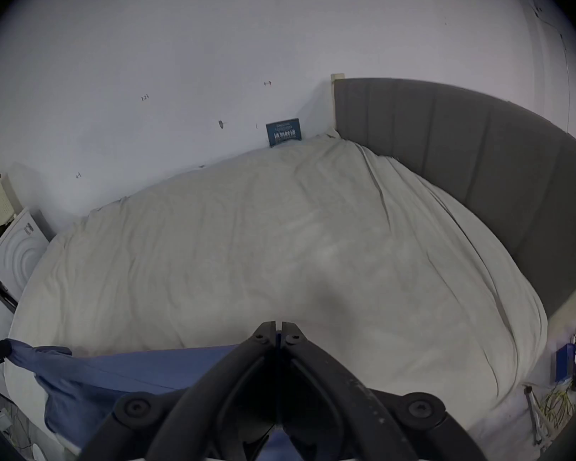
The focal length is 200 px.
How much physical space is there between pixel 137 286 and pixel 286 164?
608 millimetres

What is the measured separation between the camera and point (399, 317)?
25.8cm

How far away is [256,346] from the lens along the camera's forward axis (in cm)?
8.1

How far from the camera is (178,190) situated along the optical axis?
74.6cm

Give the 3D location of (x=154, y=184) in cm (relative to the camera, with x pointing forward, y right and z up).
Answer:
(97.1, -75.5, 26.7)

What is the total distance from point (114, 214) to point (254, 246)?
818 mm

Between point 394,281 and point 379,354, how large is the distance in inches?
4.92

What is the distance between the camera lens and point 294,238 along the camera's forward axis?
41.3cm

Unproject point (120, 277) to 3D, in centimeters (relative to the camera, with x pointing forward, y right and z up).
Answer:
(39.7, -43.6, -11.8)

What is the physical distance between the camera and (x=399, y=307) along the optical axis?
0.883 ft

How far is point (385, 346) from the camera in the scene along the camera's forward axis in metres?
0.23

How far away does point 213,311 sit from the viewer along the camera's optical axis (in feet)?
1.02

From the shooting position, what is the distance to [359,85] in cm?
60.9

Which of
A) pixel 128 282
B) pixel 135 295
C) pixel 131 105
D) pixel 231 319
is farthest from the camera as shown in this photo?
pixel 131 105

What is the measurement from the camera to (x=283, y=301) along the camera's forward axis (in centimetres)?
31.1

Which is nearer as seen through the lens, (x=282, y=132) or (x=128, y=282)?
(x=128, y=282)

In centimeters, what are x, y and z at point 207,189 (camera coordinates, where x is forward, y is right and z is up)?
(68.1, -29.0, 14.9)

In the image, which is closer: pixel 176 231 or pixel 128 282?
pixel 128 282

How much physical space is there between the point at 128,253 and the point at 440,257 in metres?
0.77

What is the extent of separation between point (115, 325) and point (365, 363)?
47.9cm

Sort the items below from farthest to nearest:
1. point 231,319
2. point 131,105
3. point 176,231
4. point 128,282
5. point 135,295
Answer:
point 131,105
point 176,231
point 128,282
point 135,295
point 231,319

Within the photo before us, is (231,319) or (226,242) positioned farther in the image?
(226,242)

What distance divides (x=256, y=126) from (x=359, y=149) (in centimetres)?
55.6
